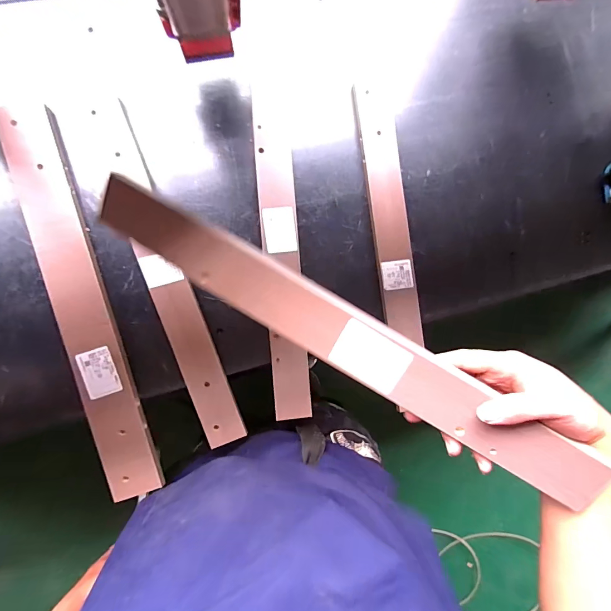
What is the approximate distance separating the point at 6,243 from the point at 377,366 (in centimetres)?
51.0

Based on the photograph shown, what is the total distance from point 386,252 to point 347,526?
37.0 cm

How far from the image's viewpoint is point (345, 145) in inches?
22.03

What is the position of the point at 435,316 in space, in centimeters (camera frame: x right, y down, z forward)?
(19.8, 1.8, 53.7)

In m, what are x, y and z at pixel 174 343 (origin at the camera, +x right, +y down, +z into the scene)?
(-0.168, 0.054, 0.494)

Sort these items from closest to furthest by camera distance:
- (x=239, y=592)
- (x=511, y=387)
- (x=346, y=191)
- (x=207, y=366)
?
(x=239, y=592), (x=511, y=387), (x=207, y=366), (x=346, y=191)

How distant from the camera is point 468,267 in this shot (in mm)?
563

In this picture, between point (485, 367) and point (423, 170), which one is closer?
point (485, 367)

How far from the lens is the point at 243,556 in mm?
244

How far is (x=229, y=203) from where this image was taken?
546mm

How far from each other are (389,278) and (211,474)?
341 mm

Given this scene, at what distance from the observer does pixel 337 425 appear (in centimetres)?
54.3

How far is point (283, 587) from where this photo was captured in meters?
0.215

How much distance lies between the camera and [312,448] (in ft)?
1.393

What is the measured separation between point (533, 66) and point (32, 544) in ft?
6.107

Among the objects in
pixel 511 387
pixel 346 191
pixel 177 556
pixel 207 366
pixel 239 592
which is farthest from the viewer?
pixel 346 191

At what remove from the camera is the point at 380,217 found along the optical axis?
54.0 cm

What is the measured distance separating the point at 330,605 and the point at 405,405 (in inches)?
5.93

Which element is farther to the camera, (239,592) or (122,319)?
(122,319)

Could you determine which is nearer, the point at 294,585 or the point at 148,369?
the point at 294,585

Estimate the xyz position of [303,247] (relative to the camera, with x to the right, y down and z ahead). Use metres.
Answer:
(0.001, -0.080, 0.545)

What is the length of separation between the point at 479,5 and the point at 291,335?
0.634m

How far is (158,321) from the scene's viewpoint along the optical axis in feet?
1.671
